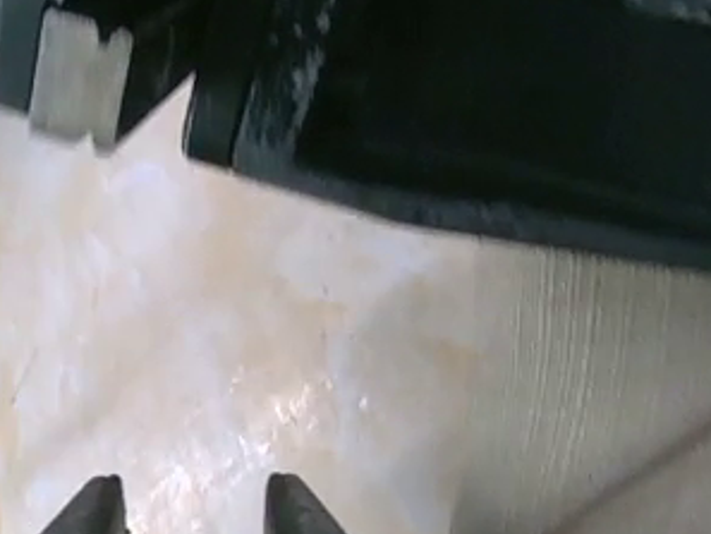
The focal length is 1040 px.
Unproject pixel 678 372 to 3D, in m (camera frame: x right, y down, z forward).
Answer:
(0.043, 0.015, 0.146)

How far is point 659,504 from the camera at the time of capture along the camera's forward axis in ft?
0.48

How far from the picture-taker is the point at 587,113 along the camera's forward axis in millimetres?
101

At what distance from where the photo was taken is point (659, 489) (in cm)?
14.5

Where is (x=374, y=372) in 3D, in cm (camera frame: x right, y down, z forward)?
(0.3, 1.8, 18.1)

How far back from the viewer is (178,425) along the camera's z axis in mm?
215

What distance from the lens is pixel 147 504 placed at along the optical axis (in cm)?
22.0

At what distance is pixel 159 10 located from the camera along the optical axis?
0.264 ft

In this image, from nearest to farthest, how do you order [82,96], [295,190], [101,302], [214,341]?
1. [82,96]
2. [295,190]
3. [214,341]
4. [101,302]

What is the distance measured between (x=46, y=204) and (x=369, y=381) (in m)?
0.12

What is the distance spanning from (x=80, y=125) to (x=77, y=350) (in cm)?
17.7

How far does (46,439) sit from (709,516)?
165 millimetres

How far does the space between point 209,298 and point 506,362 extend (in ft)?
0.24

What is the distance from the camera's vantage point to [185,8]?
0.09 m

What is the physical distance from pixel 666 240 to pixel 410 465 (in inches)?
3.19

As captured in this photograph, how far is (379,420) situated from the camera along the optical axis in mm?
179

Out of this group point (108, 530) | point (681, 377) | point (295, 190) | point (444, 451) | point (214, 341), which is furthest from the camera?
point (214, 341)

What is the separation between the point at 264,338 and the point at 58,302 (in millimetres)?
75

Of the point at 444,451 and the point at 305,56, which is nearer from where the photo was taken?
the point at 305,56

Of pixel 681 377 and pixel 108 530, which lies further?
pixel 681 377

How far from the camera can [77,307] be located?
0.24 meters

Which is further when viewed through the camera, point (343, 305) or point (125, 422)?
point (125, 422)

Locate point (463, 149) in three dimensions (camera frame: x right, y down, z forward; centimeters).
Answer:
(1.0, -1.1, 10.1)
